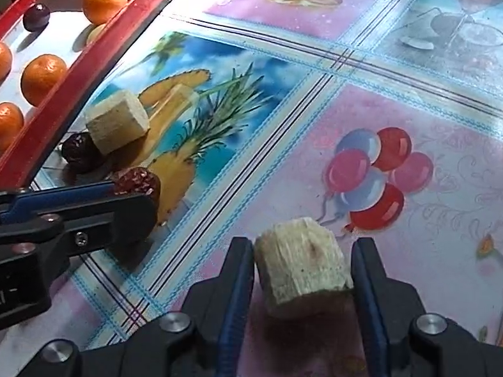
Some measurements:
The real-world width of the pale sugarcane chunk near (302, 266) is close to 1 in.
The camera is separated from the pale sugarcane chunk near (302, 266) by 4 in.
